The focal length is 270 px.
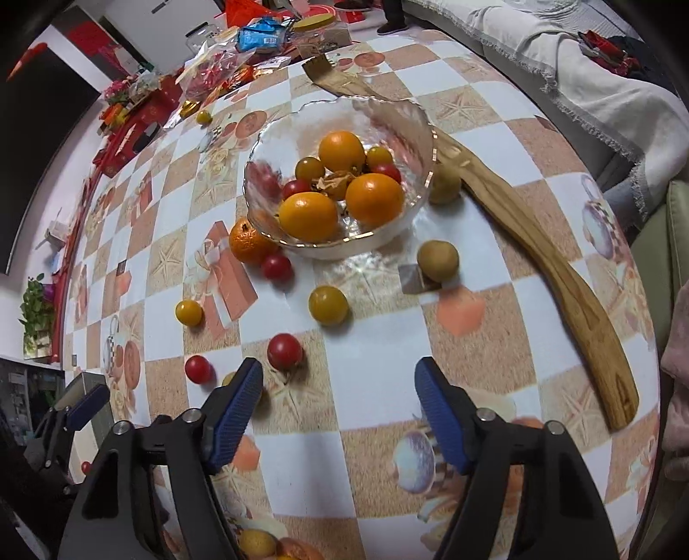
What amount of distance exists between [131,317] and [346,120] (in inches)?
11.46

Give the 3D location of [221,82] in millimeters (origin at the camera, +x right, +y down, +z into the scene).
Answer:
(-305, -556, 478)

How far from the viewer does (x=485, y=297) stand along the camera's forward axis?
0.474 ft

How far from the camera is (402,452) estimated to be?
0.134m

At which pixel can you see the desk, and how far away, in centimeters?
(374, 344), 15.6 centimeters

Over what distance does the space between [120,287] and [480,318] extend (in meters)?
0.376

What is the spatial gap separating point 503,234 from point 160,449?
0.691 feet

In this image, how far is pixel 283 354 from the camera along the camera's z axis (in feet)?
0.492

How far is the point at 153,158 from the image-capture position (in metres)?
0.316

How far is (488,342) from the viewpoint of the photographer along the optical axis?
0.137 meters

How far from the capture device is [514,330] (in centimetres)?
13.4

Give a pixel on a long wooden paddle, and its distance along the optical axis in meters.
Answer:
(555, 267), 0.122 meters

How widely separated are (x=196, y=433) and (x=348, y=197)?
14.4cm

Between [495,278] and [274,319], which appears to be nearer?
[495,278]

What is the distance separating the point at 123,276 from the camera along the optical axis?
253 millimetres

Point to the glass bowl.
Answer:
(275, 146)

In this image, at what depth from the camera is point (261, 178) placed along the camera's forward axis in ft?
0.562

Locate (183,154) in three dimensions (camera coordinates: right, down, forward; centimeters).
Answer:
(-21.1, -19.1, 28.1)

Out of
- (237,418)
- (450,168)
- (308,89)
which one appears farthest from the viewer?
(308,89)

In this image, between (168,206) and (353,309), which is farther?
(168,206)
